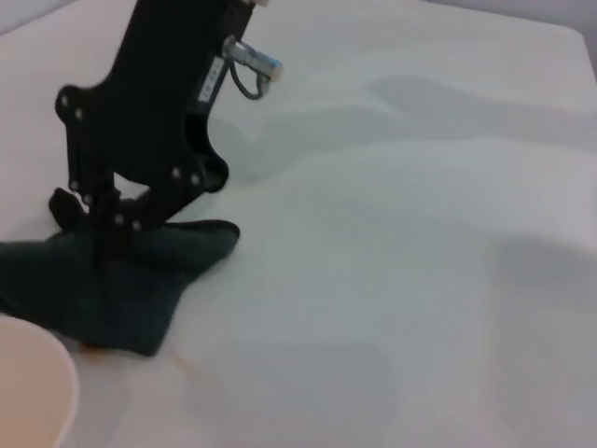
> Less than 140 mm from the camera: is that where the rag at (x=103, y=289) is?
No
> Let me check the distance from the rag at (x=103, y=289) to the spot at pixel (x=454, y=113). No need to be exact.
374 mm
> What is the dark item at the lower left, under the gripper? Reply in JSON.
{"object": "dark cloth"}
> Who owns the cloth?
I can't tell from the photo who owns the cloth.
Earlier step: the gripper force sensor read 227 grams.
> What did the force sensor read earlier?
227 grams
> Estimate depth: the spot at pixel (x=454, y=113). No need to be exact.
535 mm
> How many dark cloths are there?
There is one dark cloth.
